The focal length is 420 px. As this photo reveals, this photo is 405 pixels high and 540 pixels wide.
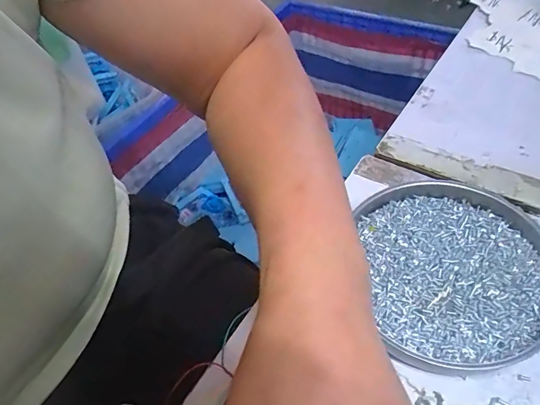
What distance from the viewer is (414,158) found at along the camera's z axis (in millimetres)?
346

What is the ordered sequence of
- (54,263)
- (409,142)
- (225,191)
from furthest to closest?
(225,191), (409,142), (54,263)

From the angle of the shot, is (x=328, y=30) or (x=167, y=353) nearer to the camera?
(x=167, y=353)

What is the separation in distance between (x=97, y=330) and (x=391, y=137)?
292 millimetres

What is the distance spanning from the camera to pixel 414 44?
3.279ft

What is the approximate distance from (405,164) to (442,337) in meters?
0.154

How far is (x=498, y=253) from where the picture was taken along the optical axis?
0.272m

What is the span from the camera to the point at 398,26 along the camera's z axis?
3.288 ft

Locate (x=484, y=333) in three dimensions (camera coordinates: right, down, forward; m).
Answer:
(0.129, 0.078, 0.239)

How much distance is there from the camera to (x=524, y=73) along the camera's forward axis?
0.413 m

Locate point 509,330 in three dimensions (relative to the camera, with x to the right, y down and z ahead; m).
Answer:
(0.142, 0.076, 0.236)

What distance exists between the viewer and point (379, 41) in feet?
3.445

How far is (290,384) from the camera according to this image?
0.454ft

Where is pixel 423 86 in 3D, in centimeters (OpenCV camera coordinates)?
(15.6, -11.7, 40.9)

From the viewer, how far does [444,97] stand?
0.396 meters

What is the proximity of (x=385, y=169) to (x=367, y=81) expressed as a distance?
897 millimetres

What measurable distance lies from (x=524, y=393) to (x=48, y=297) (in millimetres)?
263

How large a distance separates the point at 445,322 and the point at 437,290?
0.024 metres

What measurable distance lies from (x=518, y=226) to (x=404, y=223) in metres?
0.078

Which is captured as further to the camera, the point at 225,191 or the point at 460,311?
the point at 225,191

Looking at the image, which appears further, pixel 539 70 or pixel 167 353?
pixel 539 70

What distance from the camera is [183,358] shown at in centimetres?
34.5

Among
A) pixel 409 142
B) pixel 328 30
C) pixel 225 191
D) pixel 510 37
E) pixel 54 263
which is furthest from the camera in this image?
pixel 328 30
